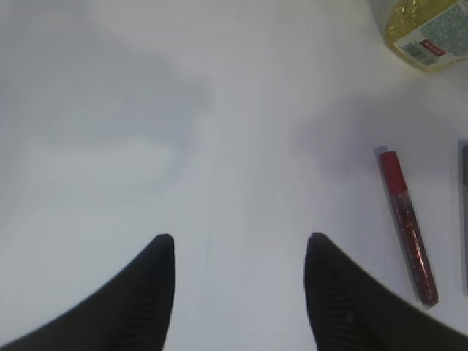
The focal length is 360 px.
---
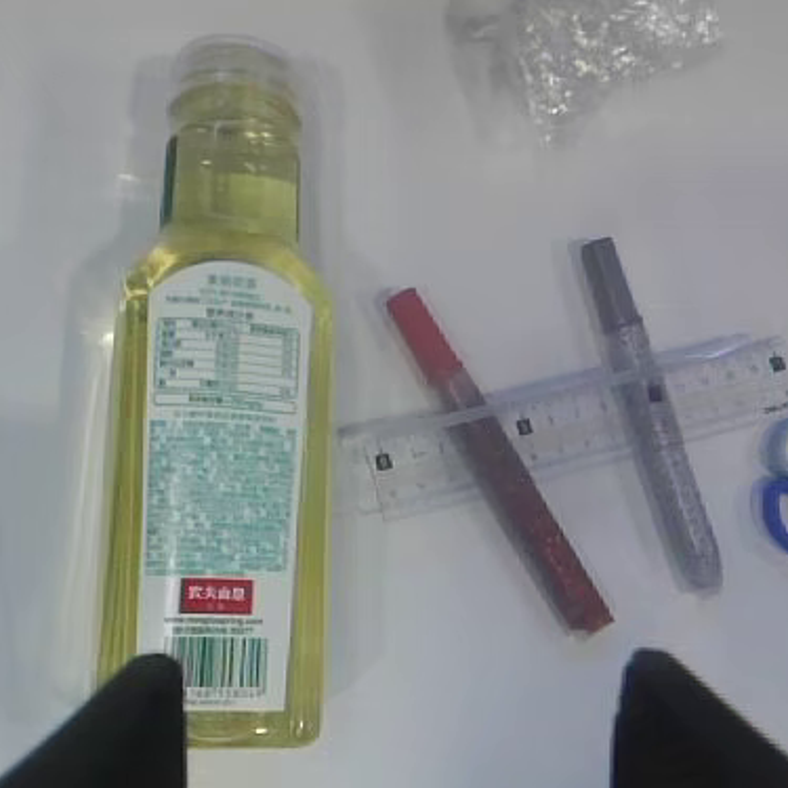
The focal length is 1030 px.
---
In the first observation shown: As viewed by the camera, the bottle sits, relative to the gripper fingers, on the right.
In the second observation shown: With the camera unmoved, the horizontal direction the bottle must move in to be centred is right.
